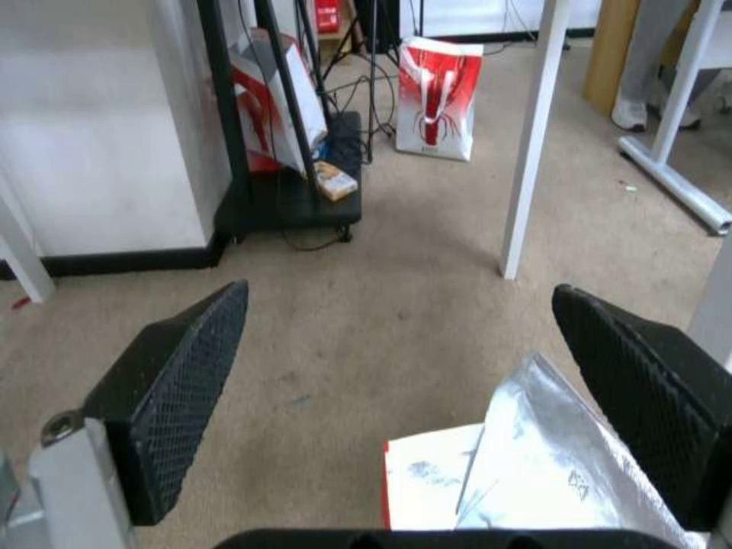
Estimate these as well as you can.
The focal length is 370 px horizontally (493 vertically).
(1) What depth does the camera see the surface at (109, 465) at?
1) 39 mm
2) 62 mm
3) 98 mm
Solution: 2)
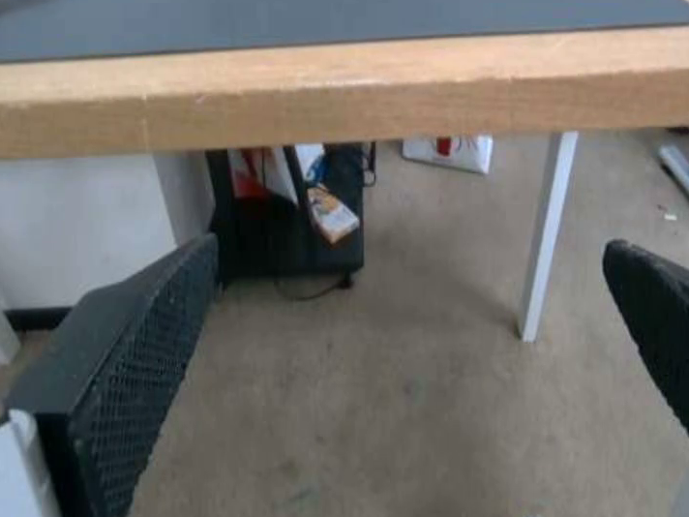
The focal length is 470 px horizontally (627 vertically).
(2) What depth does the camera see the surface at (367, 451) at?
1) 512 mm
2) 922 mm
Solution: 2)
